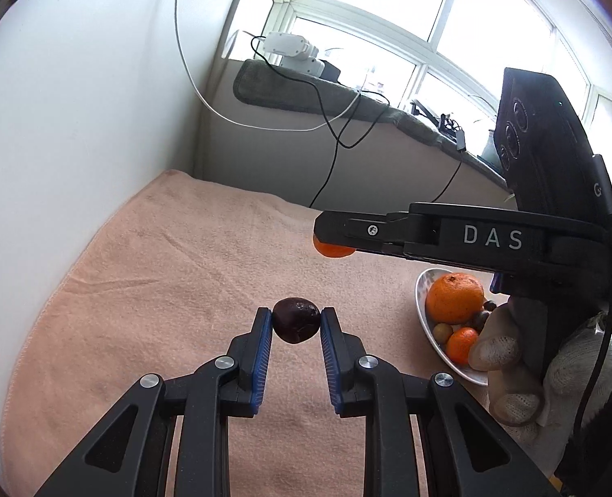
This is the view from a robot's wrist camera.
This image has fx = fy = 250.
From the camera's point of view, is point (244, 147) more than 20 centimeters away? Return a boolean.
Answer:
True
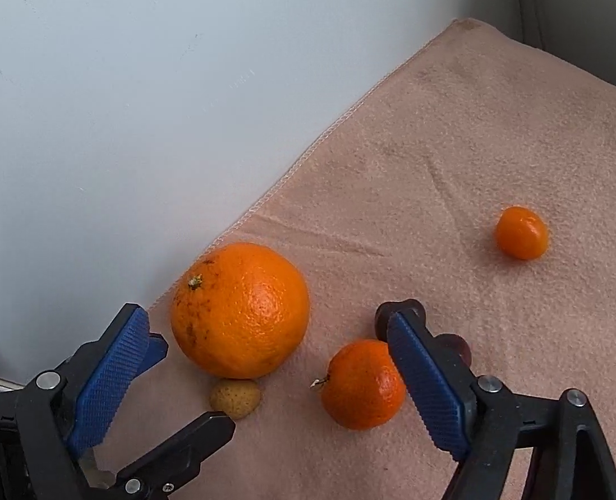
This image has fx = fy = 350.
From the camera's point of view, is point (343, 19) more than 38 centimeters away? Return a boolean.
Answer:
False
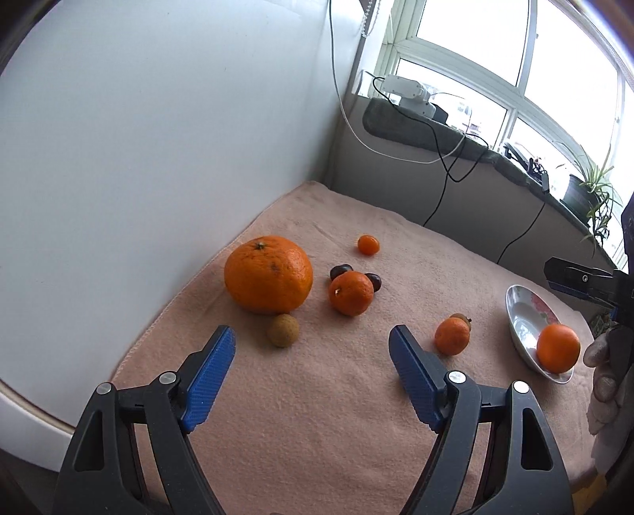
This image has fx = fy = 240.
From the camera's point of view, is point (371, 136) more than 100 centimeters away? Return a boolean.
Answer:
False
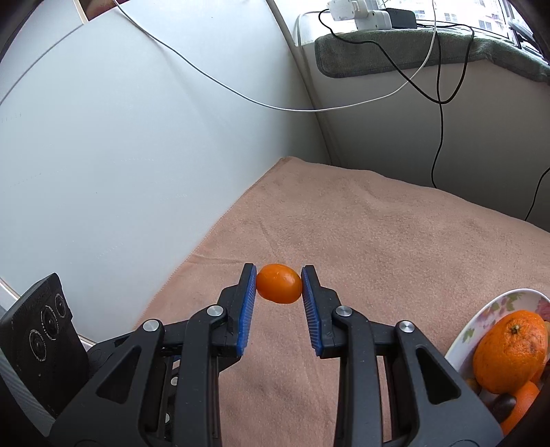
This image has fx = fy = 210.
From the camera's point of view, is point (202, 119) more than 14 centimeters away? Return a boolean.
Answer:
True
